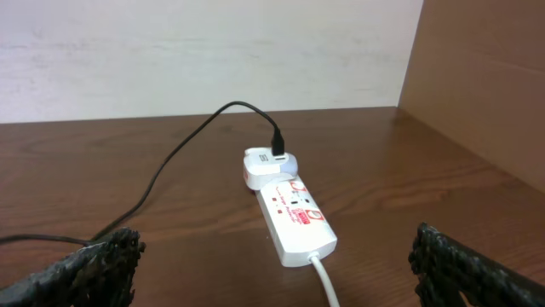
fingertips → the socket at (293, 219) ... 20.6 cm
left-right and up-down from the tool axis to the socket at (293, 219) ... 2.4 cm to the right, 11.7 cm down
